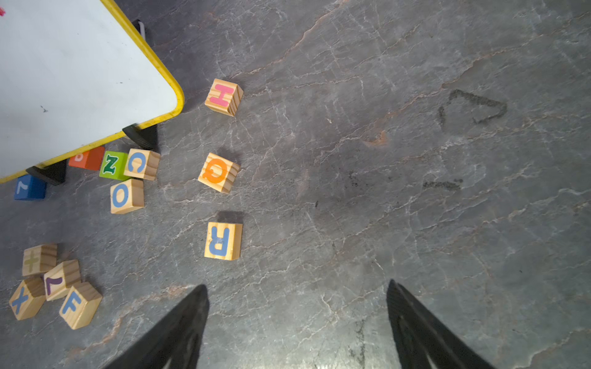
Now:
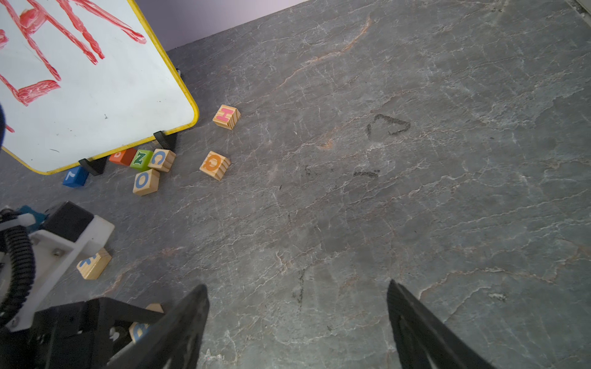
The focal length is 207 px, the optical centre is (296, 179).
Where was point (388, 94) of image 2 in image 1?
[469, 56]
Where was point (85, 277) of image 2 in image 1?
[73, 327]
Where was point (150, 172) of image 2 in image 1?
[128, 183]
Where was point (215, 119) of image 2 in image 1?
[208, 102]
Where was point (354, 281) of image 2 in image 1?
hidden
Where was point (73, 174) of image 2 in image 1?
[25, 186]
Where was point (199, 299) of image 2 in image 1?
on the gripper
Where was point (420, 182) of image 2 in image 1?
[526, 198]
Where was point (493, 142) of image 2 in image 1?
out of view
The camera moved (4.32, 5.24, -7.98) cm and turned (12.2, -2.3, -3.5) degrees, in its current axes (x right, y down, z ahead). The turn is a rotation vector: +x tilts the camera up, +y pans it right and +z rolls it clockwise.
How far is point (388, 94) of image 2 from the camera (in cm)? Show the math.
Same point in image 1: (469, 56)
Lens distortion: small, but non-square pixels can throw off triangulation
Estimated depth: about 27.0 cm
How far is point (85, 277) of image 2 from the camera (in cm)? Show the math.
Same point in image 1: (73, 327)
Lens distortion: small, but non-square pixels can throw off triangulation
Estimated depth: about 26.9 cm
